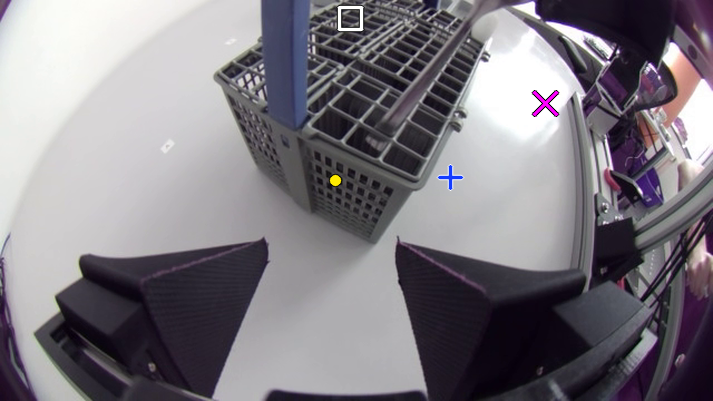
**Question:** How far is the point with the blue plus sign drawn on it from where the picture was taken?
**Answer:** 25.4 centimetres.

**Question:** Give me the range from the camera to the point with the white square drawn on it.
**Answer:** 18.3 centimetres.

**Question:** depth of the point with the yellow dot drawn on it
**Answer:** 14.9 centimetres.

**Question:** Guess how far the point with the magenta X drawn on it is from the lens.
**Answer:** 34.7 centimetres.

